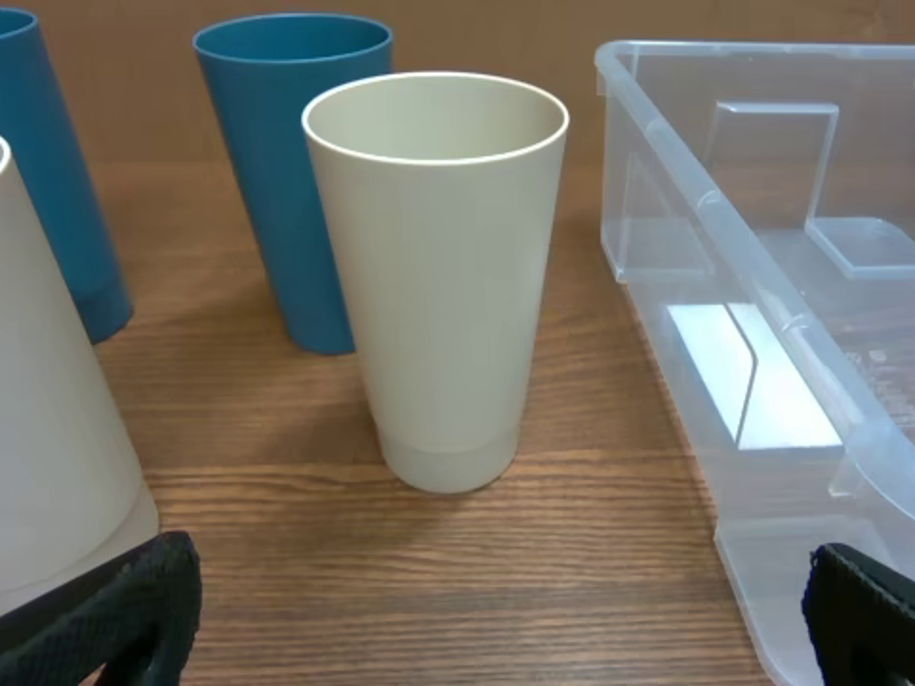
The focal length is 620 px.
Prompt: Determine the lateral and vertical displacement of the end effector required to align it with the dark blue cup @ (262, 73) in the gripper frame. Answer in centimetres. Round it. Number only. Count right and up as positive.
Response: [-10, 6]

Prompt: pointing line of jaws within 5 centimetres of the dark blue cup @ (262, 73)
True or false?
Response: False.

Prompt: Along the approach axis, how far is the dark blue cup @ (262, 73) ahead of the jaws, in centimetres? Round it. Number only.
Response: 21

